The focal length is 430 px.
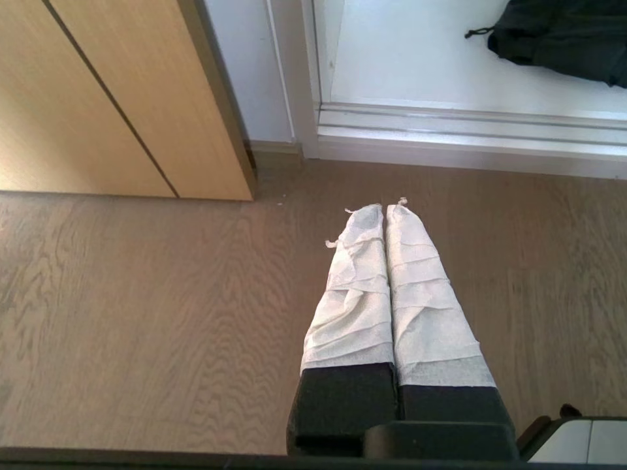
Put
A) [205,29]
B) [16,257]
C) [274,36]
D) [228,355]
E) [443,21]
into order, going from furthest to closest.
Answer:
[443,21], [16,257], [228,355], [274,36], [205,29]

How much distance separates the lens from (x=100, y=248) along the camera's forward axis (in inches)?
34.18

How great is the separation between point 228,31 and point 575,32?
715 millimetres

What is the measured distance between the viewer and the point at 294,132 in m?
0.862

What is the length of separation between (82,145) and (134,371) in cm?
39.6

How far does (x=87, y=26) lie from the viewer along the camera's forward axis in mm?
524

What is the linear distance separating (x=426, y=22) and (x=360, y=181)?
45.4 centimetres

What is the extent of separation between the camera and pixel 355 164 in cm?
93.1

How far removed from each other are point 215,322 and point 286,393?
18.4cm

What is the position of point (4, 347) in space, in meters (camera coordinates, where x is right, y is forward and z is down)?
(-0.552, 0.790, 0.202)

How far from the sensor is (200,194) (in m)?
0.869

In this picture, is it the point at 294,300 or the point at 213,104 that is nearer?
the point at 213,104

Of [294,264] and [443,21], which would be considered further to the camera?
[443,21]

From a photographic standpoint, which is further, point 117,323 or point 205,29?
point 117,323

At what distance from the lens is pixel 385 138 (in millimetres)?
877

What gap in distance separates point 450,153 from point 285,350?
52.2 cm

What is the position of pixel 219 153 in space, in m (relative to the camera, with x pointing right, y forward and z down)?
(-0.157, 0.734, -0.137)

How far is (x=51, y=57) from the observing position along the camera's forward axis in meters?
0.571

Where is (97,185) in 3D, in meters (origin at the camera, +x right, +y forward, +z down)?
(-0.424, 0.865, -0.098)

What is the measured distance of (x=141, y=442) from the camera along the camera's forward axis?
688 millimetres

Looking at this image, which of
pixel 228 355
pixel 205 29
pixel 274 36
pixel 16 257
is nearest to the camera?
pixel 205 29

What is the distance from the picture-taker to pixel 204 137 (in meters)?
0.695

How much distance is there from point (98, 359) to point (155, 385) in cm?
11.8
